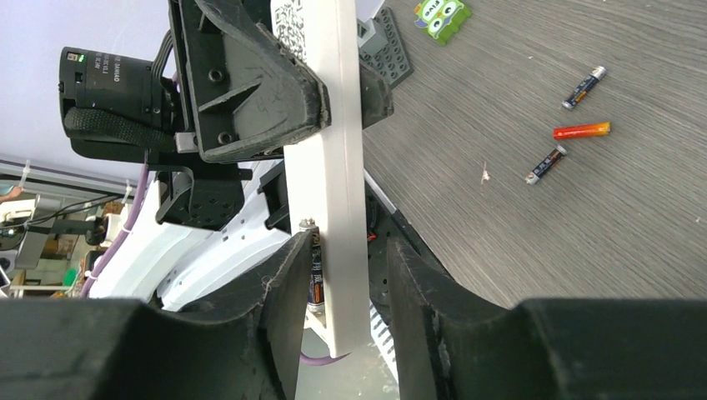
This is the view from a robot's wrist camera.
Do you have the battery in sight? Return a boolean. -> True
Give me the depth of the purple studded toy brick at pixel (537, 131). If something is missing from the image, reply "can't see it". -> can't see it
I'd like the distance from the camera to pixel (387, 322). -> 421 millimeters
